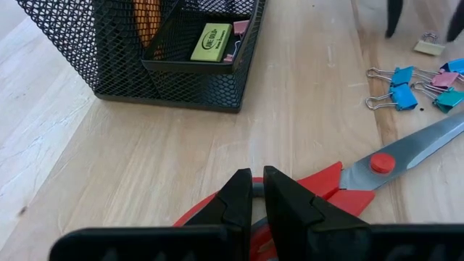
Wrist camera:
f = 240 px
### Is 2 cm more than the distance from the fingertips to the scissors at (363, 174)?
No.

